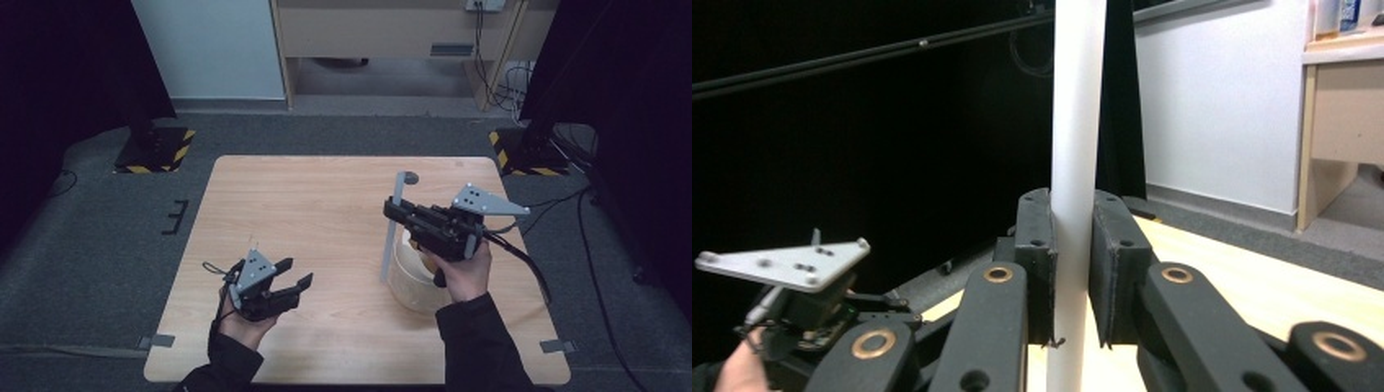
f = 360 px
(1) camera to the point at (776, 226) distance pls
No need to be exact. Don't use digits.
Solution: one hundred fifteen centimetres
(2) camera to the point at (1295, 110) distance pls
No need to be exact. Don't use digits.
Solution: one hundred twenty-eight centimetres
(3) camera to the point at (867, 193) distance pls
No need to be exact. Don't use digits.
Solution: one hundred twenty-nine centimetres
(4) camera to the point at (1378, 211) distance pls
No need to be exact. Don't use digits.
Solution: one hundred forty-four centimetres
